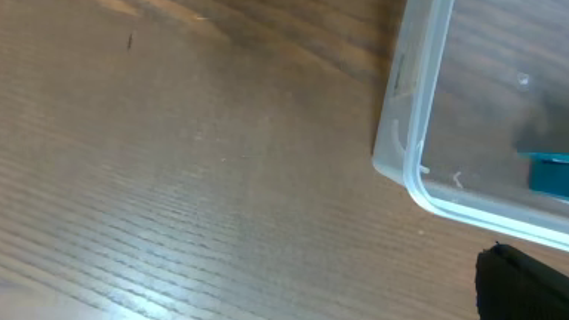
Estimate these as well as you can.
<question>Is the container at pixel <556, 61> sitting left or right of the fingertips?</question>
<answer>Right for the container at pixel <556, 61>.</answer>
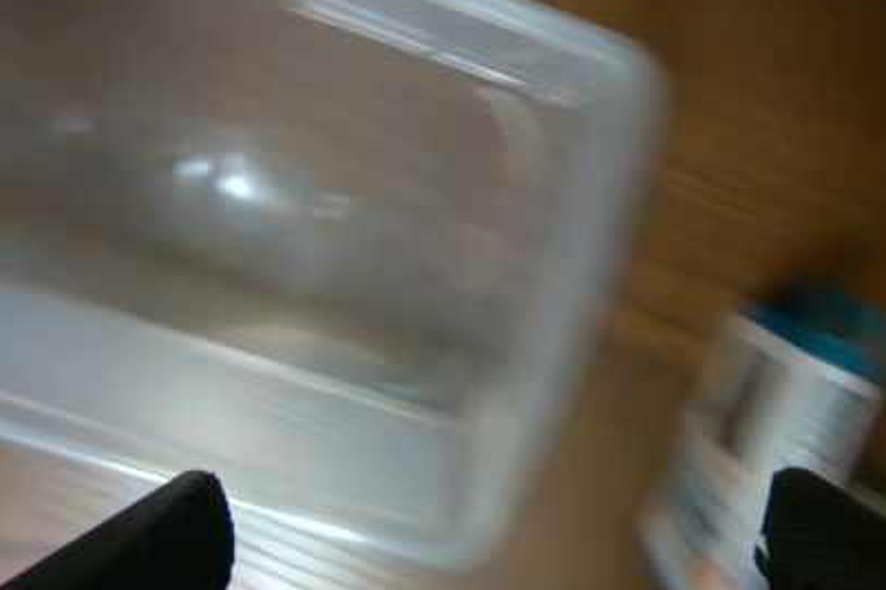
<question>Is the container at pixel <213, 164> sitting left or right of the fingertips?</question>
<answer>Left for the container at pixel <213, 164>.</answer>
